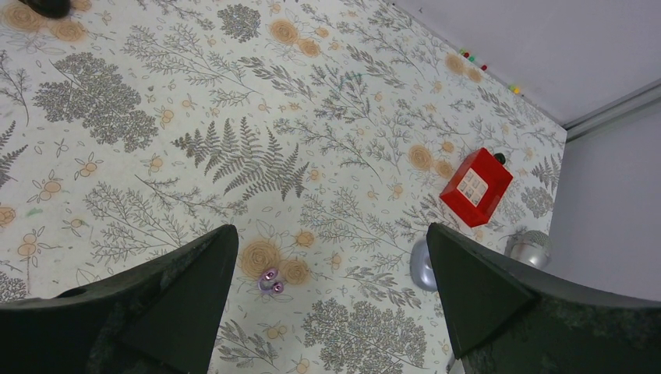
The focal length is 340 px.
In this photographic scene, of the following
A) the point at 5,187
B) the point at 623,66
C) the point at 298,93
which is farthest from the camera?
the point at 623,66

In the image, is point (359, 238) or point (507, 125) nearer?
point (359, 238)

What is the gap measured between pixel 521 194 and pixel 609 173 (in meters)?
0.143

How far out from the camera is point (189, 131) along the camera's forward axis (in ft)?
1.263

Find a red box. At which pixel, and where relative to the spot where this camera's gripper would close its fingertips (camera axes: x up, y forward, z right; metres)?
[475,187], offset (0.023, 0.349, 0.210)

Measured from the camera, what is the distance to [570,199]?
558mm

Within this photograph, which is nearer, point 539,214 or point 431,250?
point 431,250

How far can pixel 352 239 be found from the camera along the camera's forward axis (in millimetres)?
413

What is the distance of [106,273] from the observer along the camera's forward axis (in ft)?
1.046

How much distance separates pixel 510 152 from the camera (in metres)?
0.550

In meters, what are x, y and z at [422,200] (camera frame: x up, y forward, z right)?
(-0.013, 0.464, 0.123)

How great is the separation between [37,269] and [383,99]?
443 mm

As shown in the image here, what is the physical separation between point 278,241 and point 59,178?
8.90 inches

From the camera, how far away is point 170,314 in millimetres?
90

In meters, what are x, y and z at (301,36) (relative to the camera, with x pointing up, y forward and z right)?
(0.220, 0.478, -0.046)

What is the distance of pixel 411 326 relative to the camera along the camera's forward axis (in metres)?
0.405

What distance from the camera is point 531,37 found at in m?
0.537

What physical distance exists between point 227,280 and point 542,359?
0.110 meters
